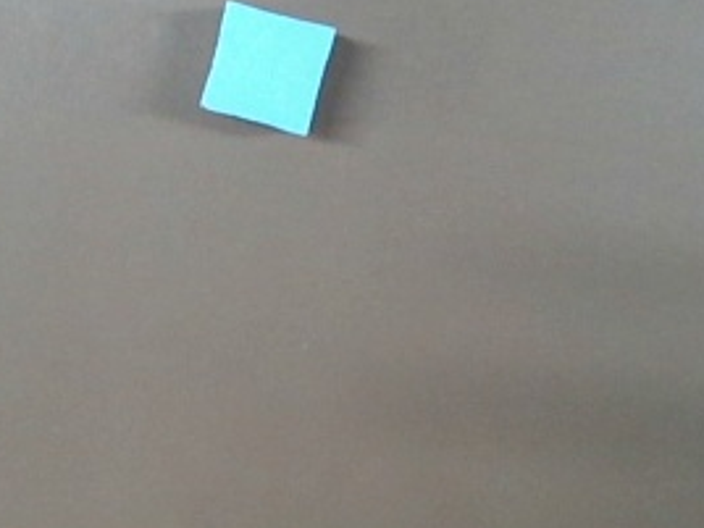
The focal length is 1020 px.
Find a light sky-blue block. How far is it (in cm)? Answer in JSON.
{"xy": [271, 56], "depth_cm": 53.8}
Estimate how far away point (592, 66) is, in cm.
59.2
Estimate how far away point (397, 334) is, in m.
0.624
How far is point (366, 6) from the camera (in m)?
0.592
